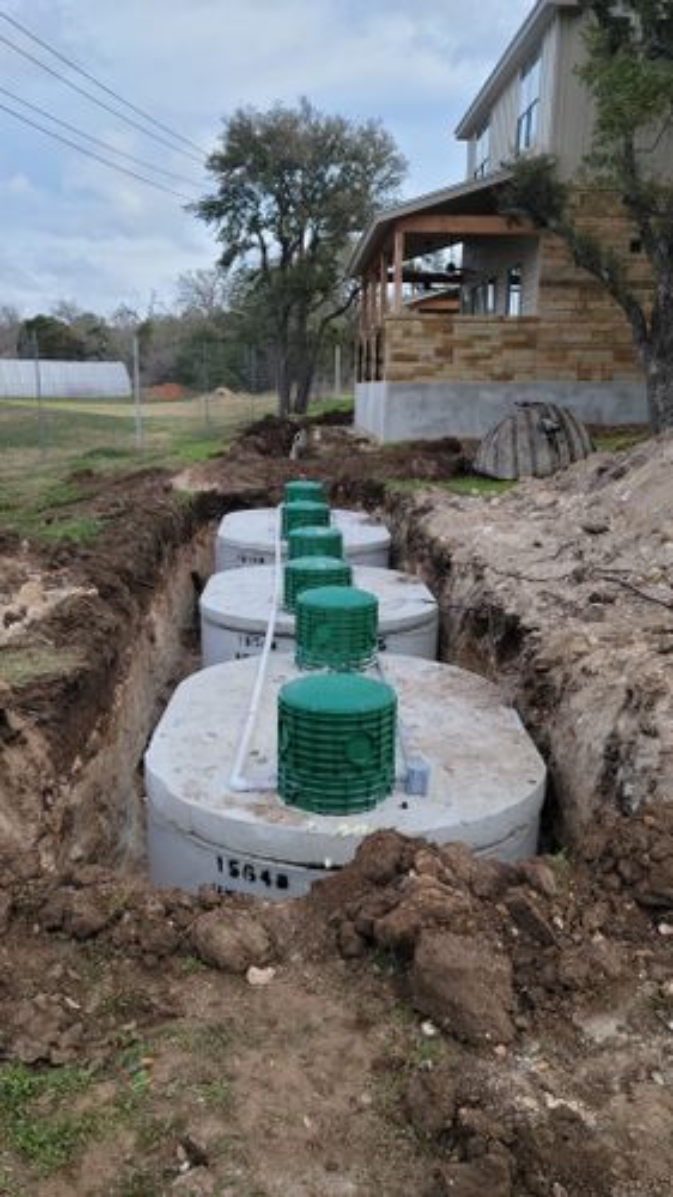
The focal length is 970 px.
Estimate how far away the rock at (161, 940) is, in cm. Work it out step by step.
Endpoints: (138, 938), (180, 938)
Real size ≈ 14.5 cm
Apparent size = 180 - 138 = 42 px
Distance from the camera = focal length · real size / apparent size = 970 · 14.5 / 42 = 334.9 cm
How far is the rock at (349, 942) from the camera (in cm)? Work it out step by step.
Endpoints: (349, 921), (349, 959)
Real size ≈ 13.2 cm
Apparent size = 959 - 921 = 38 px
Distance from the camera = focal length · real size / apparent size = 970 · 13.2 / 38 = 336.9 cm
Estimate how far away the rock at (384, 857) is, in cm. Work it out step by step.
Endpoints: (354, 857), (408, 857)
Real size ≈ 20.5 cm
Apparent size = 408 - 354 = 54 px
Distance from the camera = focal length · real size / apparent size = 970 · 20.5 / 54 = 368.2 cm
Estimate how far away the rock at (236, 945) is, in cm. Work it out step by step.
Endpoints: (189, 941), (271, 941)
Real size ≈ 27.9 cm
Apparent size = 271 - 189 = 82 px
Distance from the camera = focal length · real size / apparent size = 970 · 27.9 / 82 = 330.0 cm
